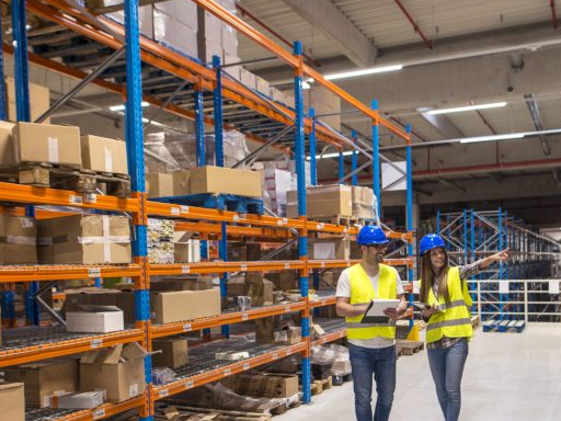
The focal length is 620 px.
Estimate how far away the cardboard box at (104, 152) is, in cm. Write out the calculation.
Edge pixels: (81, 154), (126, 154)
Actual size ≈ 33.5 cm
Apparent size = 126 - 81 = 45 px
Depth = focal length * actual size / apparent size = 620 * 33.5 / 45 = 461.6 cm
